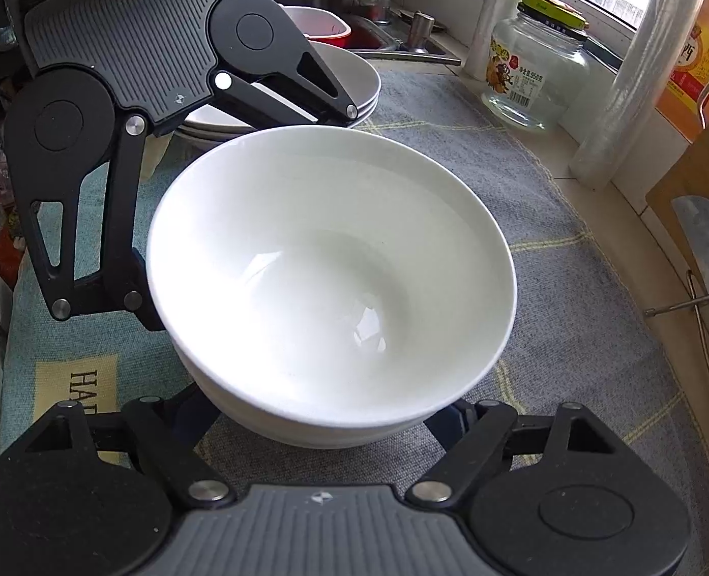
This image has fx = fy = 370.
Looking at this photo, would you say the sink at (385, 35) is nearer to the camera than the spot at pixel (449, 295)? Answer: no
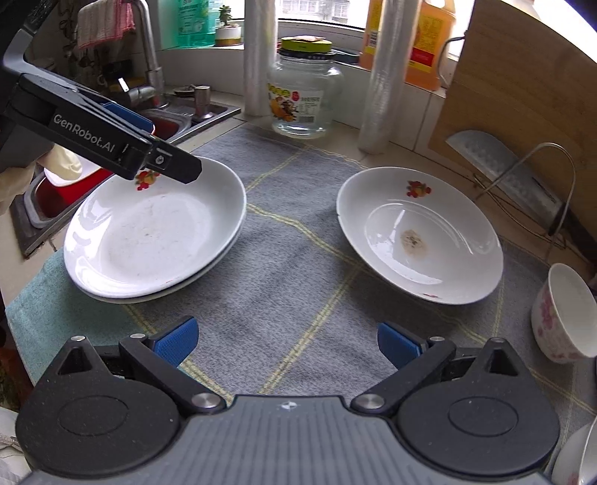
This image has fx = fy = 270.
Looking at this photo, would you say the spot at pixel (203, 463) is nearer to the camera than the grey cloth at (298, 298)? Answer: yes
